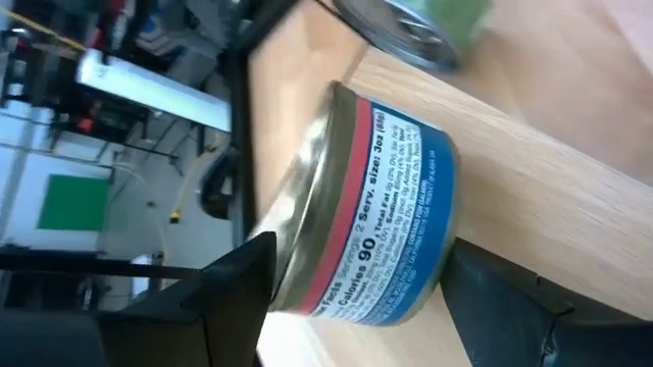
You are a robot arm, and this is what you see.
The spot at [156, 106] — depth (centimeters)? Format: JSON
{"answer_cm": 157.7}
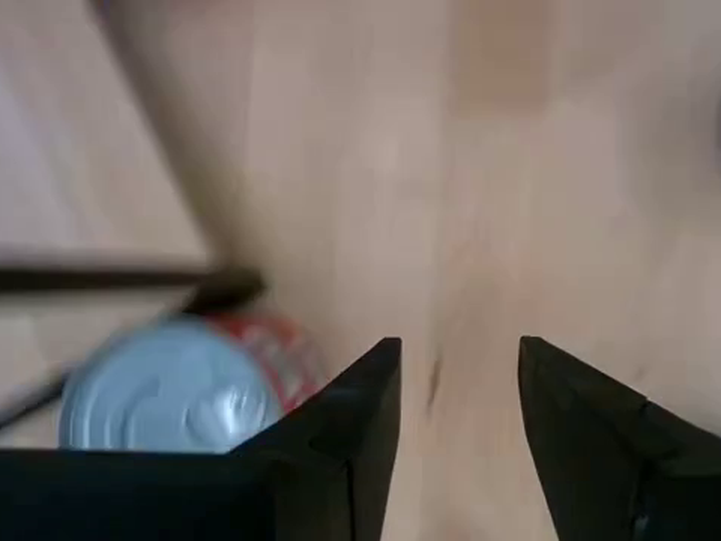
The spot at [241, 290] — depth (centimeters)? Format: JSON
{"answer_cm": 22.3}
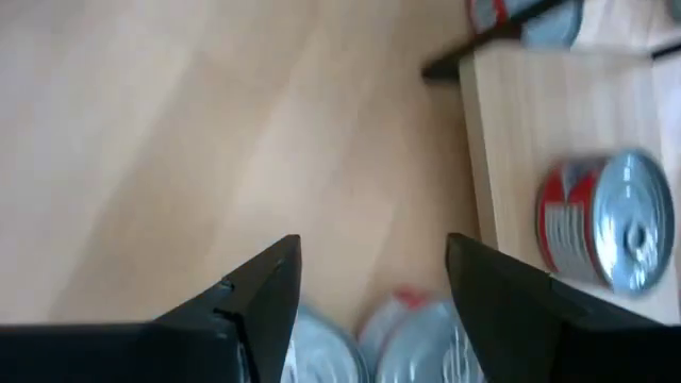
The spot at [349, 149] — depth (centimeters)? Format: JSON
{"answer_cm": 21.3}
